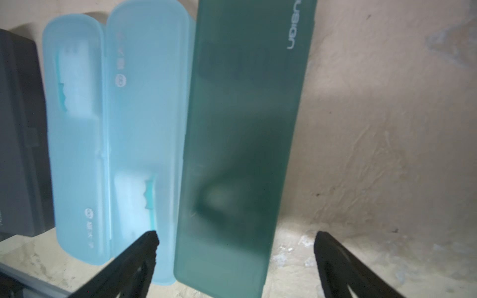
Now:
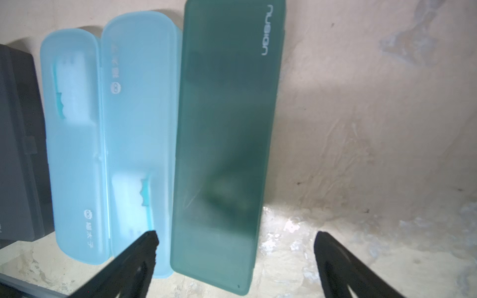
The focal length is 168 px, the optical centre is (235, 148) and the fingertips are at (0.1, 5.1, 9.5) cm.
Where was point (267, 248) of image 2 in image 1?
[278, 261]
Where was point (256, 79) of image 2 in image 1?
[278, 77]
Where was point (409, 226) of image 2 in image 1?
[444, 251]
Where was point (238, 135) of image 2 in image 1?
[253, 138]
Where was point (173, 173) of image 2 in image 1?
[180, 175]
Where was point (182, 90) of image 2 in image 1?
[193, 85]
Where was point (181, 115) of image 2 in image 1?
[191, 113]
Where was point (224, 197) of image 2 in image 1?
[233, 204]
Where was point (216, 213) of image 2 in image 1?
[224, 223]
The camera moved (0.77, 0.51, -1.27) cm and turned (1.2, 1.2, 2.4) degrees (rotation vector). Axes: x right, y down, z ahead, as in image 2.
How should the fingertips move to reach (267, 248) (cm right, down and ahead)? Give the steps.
In image 1: (278, 261)
Lens distortion: small
Without the rotation = (278, 261) rotated by (-1.2, -1.2, -2.4) degrees = (280, 264)
Parallax in y = 264 - 248 = 16 px
Pixels from centre = 264 - 148 = 116 px
Depth = (focal length * move down - pixels from centre * move ahead) / parallax = (168 * 0.51 - 116 * (-1.27)) / 16 = (85.68 - (-147.32)) / 16 = 233 / 16 = 14.6 cm
Right of the camera ≈ 2.7 cm
Down from the camera ≈ 8.1 cm
From the fingertips = (right, down, depth) - fingertips = (2.7, 8.1, 14.6) - (0.1, 5.1, 9.5) = (2.6, 3.0, 5.1) cm
Between the fingers? no
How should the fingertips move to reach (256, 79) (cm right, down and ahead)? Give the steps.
In image 1: (278, 77)
Lens distortion: small, but non-square pixels can throw off triangulation
Depth by eye ≈ 11.4 cm
Right of the camera ≈ 1.4 cm
Down from the camera ≈ -4.3 cm
From the fingertips = (right, down, depth) - fingertips = (1.4, -4.3, 11.4) - (0.1, 5.1, 9.5) = (1.3, -9.4, 1.9) cm
Between the fingers? no
